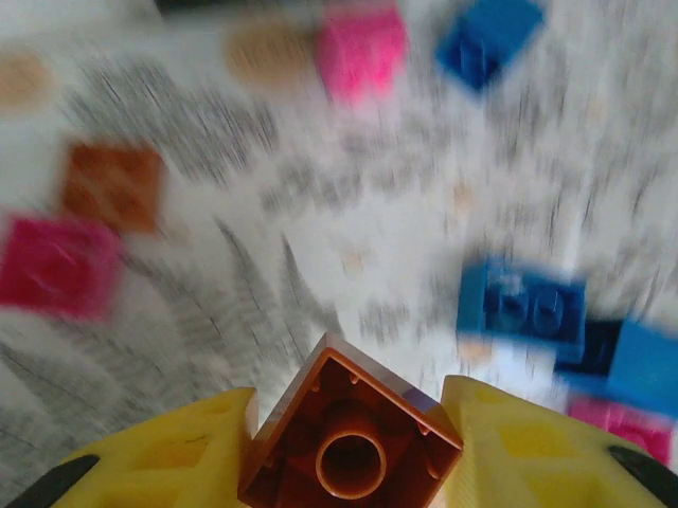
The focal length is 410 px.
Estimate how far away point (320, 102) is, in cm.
19.0
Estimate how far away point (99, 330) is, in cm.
15.4
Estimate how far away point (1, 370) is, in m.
0.146
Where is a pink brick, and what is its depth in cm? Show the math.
Pixel: (59, 269)
Edges: (53, 315), (68, 221)
Span in pixels = √((68 − 53)² + (315 − 221)²) = 95 px
True span ≈ 3.1 cm
Depth = focal length × true span ÷ span in pixels = 410 × 3.1 ÷ 95 = 13.4 cm
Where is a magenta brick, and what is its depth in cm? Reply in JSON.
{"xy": [361, 50], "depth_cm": 16.4}
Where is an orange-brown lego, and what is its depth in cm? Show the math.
Pixel: (111, 187)
Edges: (108, 225), (115, 146)
Span in pixels = √((115 − 108)² + (225 − 146)²) = 79 px
True span ≈ 2.9 cm
Depth = focal length × true span ÷ span in pixels = 410 × 2.9 ÷ 79 = 15.1 cm
